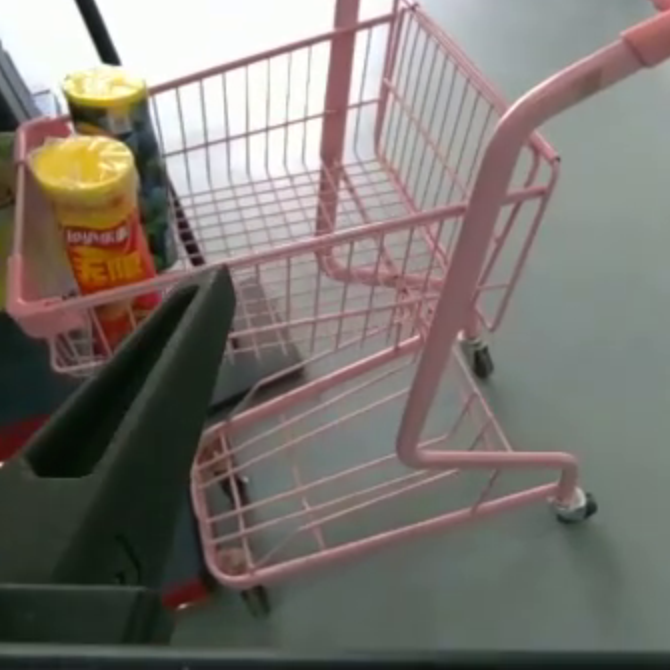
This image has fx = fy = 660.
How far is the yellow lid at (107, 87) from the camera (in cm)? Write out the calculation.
True size ≈ 6.7 cm
Opposite edges: (63, 87), (145, 87)
Size in pixels = 145 − 63 = 82 px
Distance from the camera = focal length × true size ÷ size in pixels = 660 × 6.7 ÷ 82 = 53.9 cm
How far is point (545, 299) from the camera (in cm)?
150.8
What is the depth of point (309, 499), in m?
1.146
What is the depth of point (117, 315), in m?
0.548
